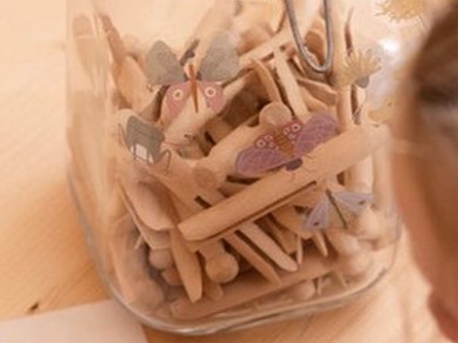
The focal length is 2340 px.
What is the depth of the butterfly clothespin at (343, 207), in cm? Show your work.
Edge pixels: (305, 215), (373, 199)
True size ≈ 3.2 cm
Size in the image = sqrt((373 - 305)^2 + (215 - 199)^2) = 70 px
Distance = focal length * true size / size in the image = 2340 * 3.2 / 70 = 107.0 cm
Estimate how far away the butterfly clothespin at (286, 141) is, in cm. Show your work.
Edge pixels: (233, 173), (336, 121)
True size ≈ 5.2 cm
Size in the image = sqrt((336 - 233)^2 + (173 - 121)^2) = 115 px
Distance = focal length * true size / size in the image = 2340 * 5.2 / 115 = 105.8 cm
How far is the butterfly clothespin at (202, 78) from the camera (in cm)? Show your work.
Edge pixels: (148, 79), (236, 47)
True size ≈ 4.2 cm
Size in the image = sqrt((236 - 148)^2 + (79 - 47)^2) = 94 px
Distance = focal length * true size / size in the image = 2340 * 4.2 / 94 = 104.6 cm
